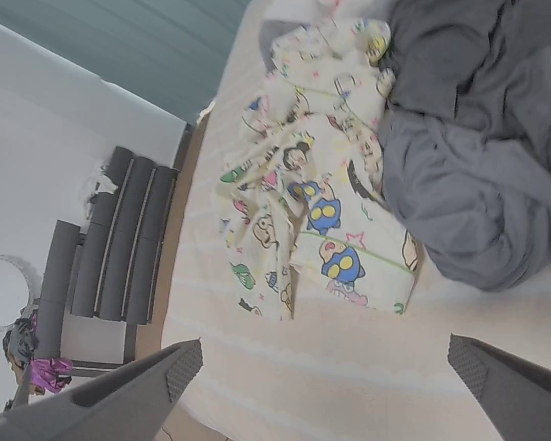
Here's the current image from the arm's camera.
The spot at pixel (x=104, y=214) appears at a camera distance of 167 cm.
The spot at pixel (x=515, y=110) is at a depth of 13 cm.
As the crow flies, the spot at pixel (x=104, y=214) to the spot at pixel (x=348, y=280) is 189 cm.
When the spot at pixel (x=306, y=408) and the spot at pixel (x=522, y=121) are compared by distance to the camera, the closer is the spot at pixel (x=522, y=121).
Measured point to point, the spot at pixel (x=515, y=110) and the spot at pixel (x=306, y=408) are 33 cm apart.
